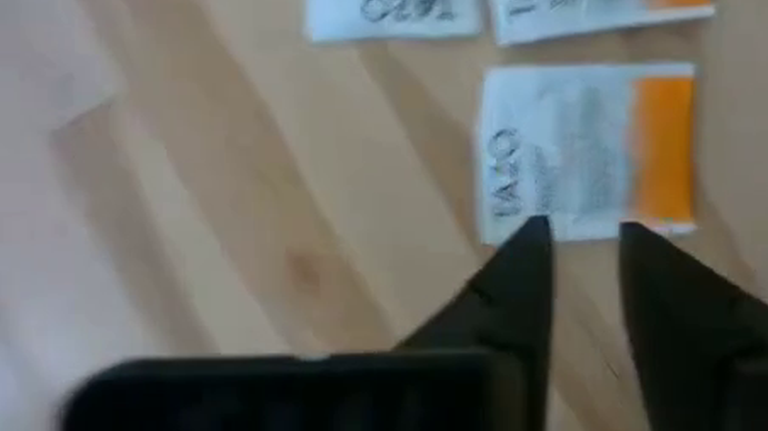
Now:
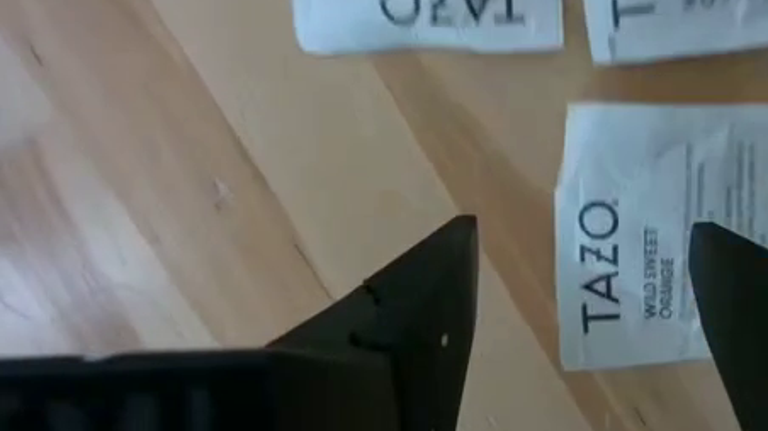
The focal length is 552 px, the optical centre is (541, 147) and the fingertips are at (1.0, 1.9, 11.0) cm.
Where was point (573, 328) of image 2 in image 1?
[488, 222]
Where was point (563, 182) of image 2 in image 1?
[482, 121]
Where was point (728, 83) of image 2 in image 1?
[581, 53]
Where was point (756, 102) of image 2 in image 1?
[599, 64]
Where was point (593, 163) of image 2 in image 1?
[501, 106]
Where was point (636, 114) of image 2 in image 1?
[526, 74]
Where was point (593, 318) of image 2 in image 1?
[502, 213]
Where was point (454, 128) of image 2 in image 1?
[408, 87]
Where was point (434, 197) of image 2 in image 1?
[393, 134]
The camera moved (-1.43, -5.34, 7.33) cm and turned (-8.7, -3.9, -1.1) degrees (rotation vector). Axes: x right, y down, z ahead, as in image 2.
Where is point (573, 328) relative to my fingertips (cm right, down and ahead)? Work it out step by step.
Same point in image 1: (488, 222)
Lens distortion: small
With the camera's turn undone = (488, 222) rotated by (8.7, 3.9, 1.1) degrees = (525, 137)
Disparity in y = 137 − 328 = -191 px
Pixels from centre = 137 − 147 = -10 px
Depth = (focal length × move down − pixels from centre × move ahead) ÷ disparity = (552 × (-5.34) − (-10) × 7.33) ÷ (-191) = (-2947.68 − (-73.3)) ÷ (-191) = -2874.38 ÷ (-191) = 15.0 cm
Right of the camera = (x − centre x) × depth ÷ focal length = (573 − 541) × 15.0 ÷ 552 = 0.9 cm
Down from the camera = (y − centre y) × depth ÷ focal length = (328 − 147) × 15.0 ÷ 552 = 4.9 cm
From the fingertips = (right, down, depth) − fingertips = (0.9, 4.9, 15.0) − (1.0, 1.9, 11.0) = (-0.1, 3.0, 4.0) cm
Would the fingertips close on that exact spot? no
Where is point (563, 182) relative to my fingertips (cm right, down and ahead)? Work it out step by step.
Same point in image 1: (482, 121)
Lens distortion: small
With the camera's turn undone = (482, 121) rotated by (8.7, 3.9, 1.1) degrees = (520, 35)
Disparity in y = 35 − 182 = -147 px
Pixels from centre = 35 − 147 = -112 px
Depth = (focal length × move down − pixels from centre × move ahead) ÷ disparity = (552 × (-5.34) − (-112) × 7.33) ÷ (-147) = (-2947.68 − (-820.96)) ÷ (-147) = -2126.72 ÷ (-147) = 14.5 cm
Right of the camera = (x − centre x) × depth ÷ focal length = (563 − 541) × 14.5 ÷ 552 = 0.6 cm
Down from the camera = (y − centre y) × depth ÷ focal length = (182 − 147) × 14.5 ÷ 552 = 0.9 cm
From the fingertips = (right, down, depth) − fingertips = (0.6, 0.9, 14.5) − (1.0, 1.9, 11.0) = (-0.4, -1.0, 3.5) cm
Would the fingertips close on that exact spot? no
